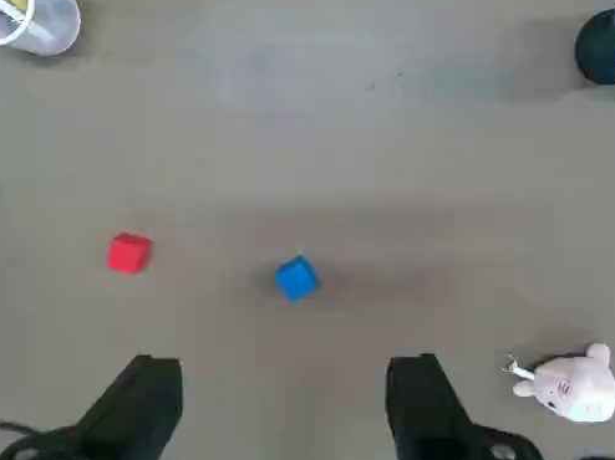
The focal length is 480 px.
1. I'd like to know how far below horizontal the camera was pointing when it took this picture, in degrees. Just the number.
77
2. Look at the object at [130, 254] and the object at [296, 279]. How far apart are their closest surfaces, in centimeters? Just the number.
15.5
